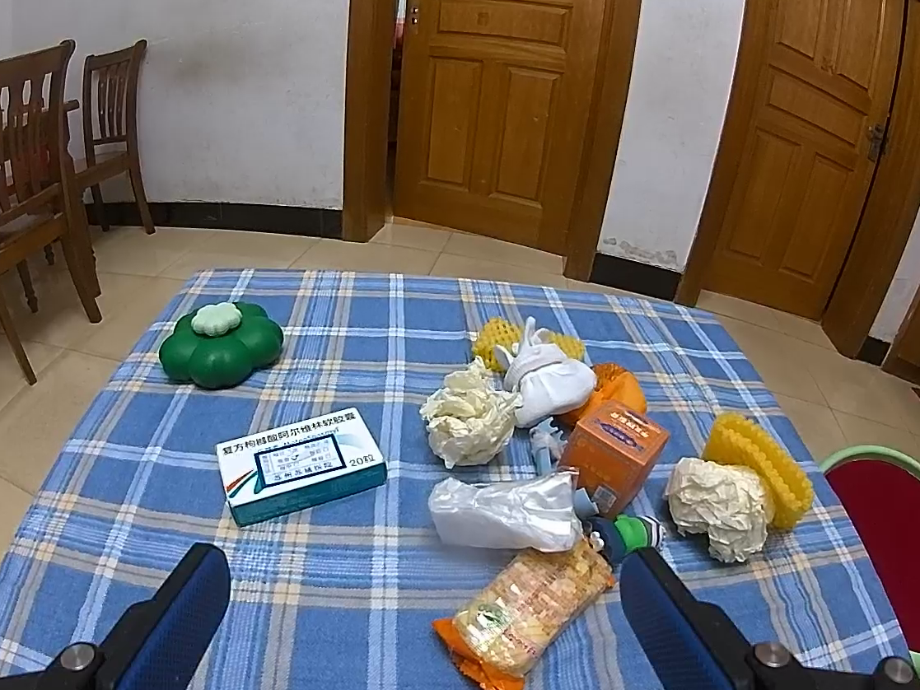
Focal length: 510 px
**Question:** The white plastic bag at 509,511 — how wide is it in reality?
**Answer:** 3.1 centimetres

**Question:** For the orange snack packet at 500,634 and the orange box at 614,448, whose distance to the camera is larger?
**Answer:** the orange box

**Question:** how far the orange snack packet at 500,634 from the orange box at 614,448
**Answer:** 11.3 centimetres

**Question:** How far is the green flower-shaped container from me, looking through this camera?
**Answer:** 33.1 centimetres

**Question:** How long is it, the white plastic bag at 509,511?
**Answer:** 6.6 centimetres

